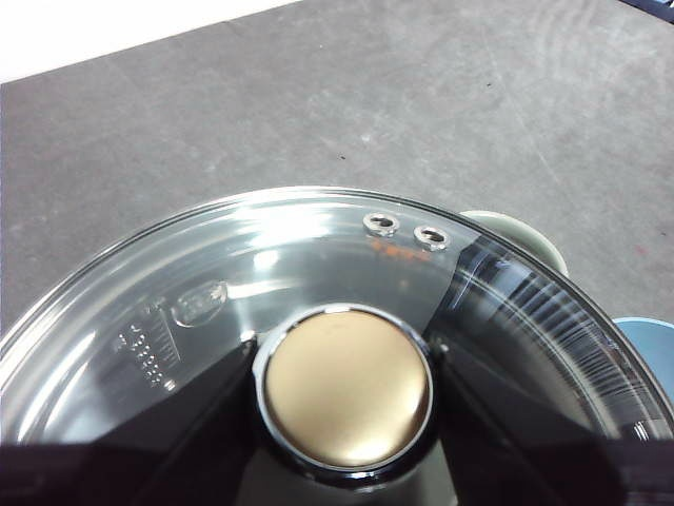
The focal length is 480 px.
<question>Is the measured width of the gold-topped knob above 5.1 centimeters?</question>
<answer>No.</answer>
<question>Could you work out how the gold-topped knob at 348,382 must move to reach the lid at 413,345, in terms of the camera's left/right, up/down and forward/back? I need it in centimetres.</question>
<answer>1.5 right, 0.6 up, 0.7 forward</answer>
